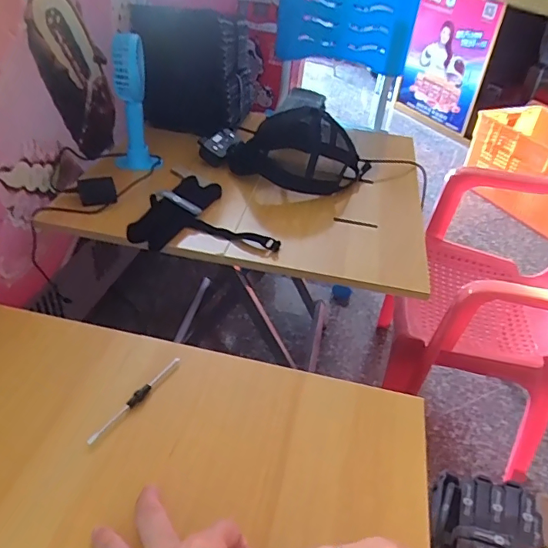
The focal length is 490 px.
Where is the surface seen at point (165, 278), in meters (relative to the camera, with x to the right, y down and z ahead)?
(-0.322, 0.013, 1.444)

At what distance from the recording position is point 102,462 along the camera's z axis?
1.314 feet

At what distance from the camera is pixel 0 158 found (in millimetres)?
679

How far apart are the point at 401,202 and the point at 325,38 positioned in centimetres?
71.7

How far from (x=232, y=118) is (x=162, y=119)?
7.91 inches

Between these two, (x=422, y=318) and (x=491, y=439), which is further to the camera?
(x=491, y=439)

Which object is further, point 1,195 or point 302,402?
point 1,195

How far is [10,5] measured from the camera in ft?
2.04

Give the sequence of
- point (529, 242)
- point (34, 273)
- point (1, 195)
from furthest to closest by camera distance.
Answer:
point (529, 242) > point (34, 273) > point (1, 195)

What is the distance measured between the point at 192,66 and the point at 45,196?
407 millimetres

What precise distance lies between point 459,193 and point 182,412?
3.044 feet

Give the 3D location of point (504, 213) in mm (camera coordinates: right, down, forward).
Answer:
(1110, -291, 2335)

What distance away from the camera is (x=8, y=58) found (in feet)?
2.12

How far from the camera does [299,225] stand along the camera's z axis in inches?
36.68

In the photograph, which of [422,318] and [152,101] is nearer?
[422,318]

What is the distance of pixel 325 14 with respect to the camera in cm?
129.2

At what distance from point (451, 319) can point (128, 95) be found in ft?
2.15

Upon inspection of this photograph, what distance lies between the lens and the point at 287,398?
0.48 meters

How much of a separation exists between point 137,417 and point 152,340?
9.7 centimetres

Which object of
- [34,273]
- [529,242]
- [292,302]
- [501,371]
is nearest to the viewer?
[34,273]

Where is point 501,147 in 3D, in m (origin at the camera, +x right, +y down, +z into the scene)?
(1.068, -0.595, 2.277)

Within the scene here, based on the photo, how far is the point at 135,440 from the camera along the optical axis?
0.42m

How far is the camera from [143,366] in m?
0.49
